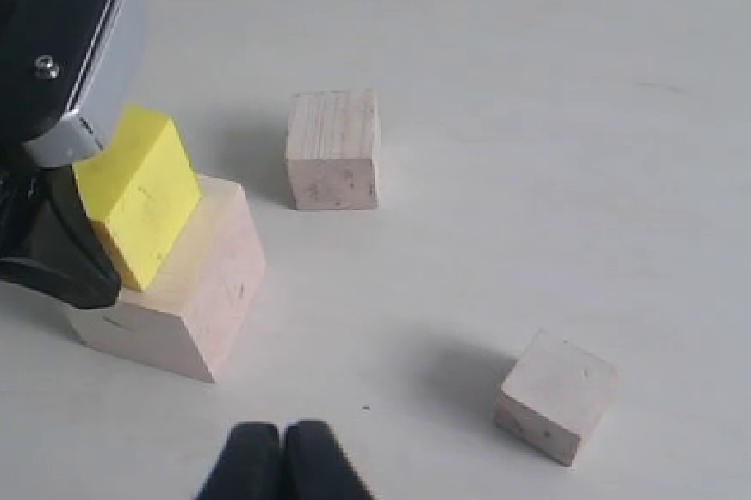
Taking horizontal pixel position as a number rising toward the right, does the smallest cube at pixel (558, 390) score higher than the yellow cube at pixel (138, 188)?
yes

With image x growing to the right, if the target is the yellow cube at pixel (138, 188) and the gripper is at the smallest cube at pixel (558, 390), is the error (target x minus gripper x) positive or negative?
negative

